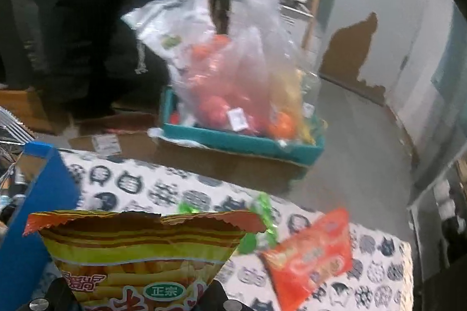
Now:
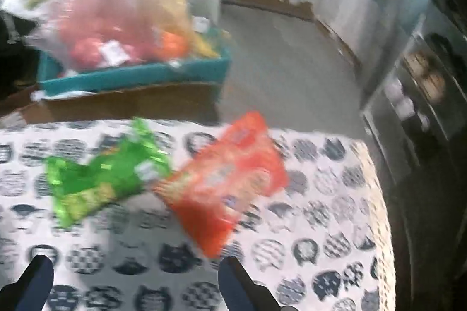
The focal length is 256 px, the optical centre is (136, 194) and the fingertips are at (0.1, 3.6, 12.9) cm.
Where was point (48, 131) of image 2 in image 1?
[179, 178]
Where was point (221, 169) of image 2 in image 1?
[314, 250]
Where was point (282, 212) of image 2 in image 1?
[340, 290]
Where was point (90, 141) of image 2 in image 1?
[216, 199]
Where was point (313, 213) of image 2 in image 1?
[361, 295]
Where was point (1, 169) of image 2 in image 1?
[129, 199]
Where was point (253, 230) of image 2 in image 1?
[318, 300]
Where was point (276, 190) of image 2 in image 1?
[342, 273]
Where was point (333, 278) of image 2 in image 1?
out of view
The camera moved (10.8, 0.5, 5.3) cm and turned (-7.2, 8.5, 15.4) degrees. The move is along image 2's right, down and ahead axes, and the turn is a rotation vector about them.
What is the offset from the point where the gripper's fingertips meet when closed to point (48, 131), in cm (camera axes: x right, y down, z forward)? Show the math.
Match in image 1: (179, 178)
Lens distortion: too large to triangulate
Depth ≈ 31.0 cm
Right of the camera ≈ -11.4 cm
Down from the camera ≈ -8.1 cm
From the fingertips = (right, down, depth) - fingertips = (-11.4, -8.1, 31.0) - (0.1, 3.6, 12.9) = (-11.5, -11.7, 18.1) cm
If I closed now, would that point be between the fingertips? no
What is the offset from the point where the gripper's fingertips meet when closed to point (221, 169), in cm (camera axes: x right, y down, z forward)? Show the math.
Match in image 1: (314, 250)
Lens distortion: too large to triangulate
Depth ≈ 24.5 cm
Right of the camera ≈ 8.5 cm
Down from the camera ≈ -2.5 cm
From the fingertips = (right, down, depth) - fingertips = (8.5, -2.5, 24.5) - (0.1, 3.6, 12.9) = (8.4, -6.1, 11.6) cm
If I closed now, would that point be between the fingertips? no
